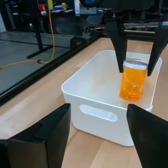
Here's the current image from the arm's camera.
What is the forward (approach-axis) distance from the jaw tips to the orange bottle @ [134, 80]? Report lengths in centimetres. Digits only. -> 14.8
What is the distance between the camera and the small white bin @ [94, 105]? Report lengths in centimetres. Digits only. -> 20.9
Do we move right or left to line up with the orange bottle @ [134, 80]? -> right
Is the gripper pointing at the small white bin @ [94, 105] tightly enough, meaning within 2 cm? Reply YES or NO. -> NO
